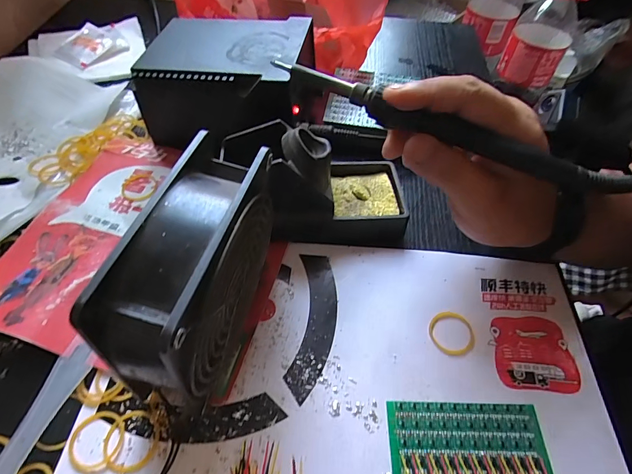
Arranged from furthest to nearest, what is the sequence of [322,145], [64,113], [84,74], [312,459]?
[84,74], [64,113], [322,145], [312,459]

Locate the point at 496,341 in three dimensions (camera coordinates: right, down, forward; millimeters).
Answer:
(127, 73, 269)

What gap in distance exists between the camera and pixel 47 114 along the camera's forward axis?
0.385m

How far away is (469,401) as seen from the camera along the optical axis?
0.242 meters

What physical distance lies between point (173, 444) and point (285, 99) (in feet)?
0.860

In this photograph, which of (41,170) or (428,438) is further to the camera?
(41,170)

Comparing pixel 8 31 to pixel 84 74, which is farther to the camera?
pixel 8 31

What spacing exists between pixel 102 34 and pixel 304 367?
0.472 metres

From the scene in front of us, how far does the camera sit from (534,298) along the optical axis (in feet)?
0.955

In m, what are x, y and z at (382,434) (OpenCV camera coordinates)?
(0.040, 0.119, 0.231)

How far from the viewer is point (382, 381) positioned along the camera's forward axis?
0.250 meters

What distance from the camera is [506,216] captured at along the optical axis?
0.761 feet

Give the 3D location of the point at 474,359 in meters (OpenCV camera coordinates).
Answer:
(0.108, 0.083, 0.260)

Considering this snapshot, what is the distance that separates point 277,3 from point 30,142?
328 millimetres

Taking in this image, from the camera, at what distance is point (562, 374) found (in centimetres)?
25.6

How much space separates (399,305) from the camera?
0.284 metres

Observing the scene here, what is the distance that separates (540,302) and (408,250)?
0.105m

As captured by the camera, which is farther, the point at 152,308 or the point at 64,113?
the point at 64,113

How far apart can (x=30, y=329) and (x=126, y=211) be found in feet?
0.372

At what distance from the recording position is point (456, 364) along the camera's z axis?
25.8 centimetres

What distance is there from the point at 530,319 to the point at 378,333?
113mm

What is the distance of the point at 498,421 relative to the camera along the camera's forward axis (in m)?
0.235

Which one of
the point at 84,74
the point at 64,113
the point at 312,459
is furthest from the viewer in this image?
the point at 84,74
